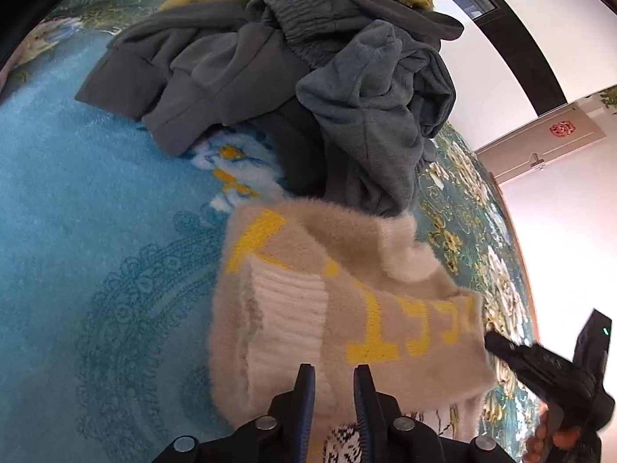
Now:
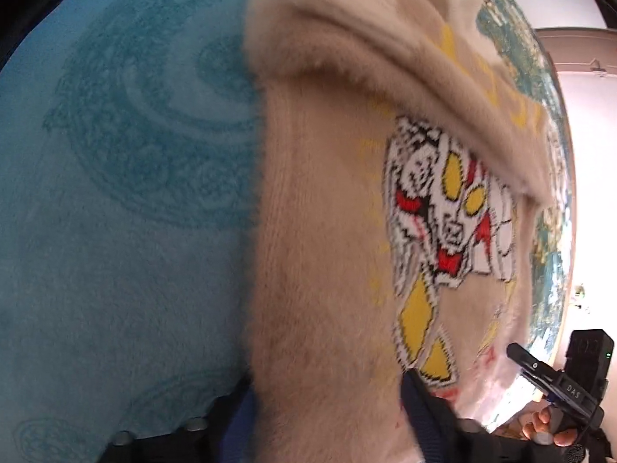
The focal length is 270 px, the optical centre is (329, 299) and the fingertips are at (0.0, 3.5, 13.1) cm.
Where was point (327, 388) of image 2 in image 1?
out of view
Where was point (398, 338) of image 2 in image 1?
out of view
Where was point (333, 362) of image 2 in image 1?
out of view
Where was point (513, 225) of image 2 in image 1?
[454, 426]
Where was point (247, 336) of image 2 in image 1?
out of view
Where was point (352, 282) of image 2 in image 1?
out of view
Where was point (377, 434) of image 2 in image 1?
out of view
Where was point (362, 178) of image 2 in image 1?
out of view
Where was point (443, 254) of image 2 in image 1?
out of view
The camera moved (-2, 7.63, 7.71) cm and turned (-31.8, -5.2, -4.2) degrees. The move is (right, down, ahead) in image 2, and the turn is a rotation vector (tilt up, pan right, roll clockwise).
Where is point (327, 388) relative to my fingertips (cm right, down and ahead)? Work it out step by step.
Match in image 1: out of view, so can't triangulate
Depth by eye ≈ 13.1 cm
Right of the camera ≈ -0.1 cm
Down from the camera ≈ 4.5 cm
From the fingertips = (right, down, depth) - fingertips = (-0.1, 4.5, 13.1) - (0.0, 3.5, 13.1) = (-0.1, 1.0, 0.0) cm
Between the fingers? yes
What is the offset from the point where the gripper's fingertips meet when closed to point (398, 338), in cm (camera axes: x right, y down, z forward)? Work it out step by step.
Match in image 1: out of view, so can't triangulate
Depth by eye ≈ 15.1 cm
Right of the camera = (x - centre x) * depth / focal length = (398 - 329) * 15.1 / 270 = 3.9 cm
Down from the camera = (y - centre y) * depth / focal length = (338 - 299) * 15.1 / 270 = 2.2 cm
From the fingertips = (right, down, depth) - fingertips = (3.9, 2.2, 15.1) - (0.0, 3.5, 13.1) = (3.9, -1.3, 2.0) cm
Between the fingers? no
